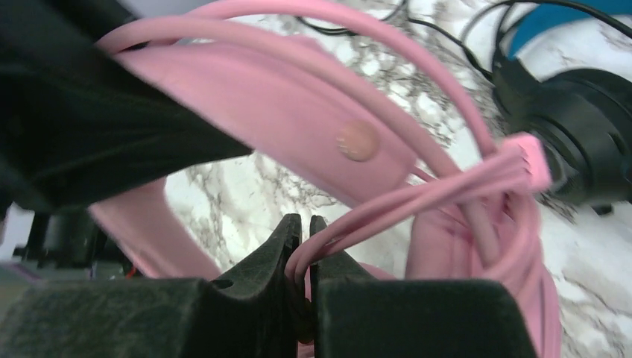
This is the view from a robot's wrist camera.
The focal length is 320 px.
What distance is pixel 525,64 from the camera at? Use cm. 31.5
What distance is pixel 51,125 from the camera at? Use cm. 9.9
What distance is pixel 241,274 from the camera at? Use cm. 8.1
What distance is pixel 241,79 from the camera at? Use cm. 8.7
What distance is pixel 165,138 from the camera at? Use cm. 12.0
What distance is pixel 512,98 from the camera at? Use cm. 25.8
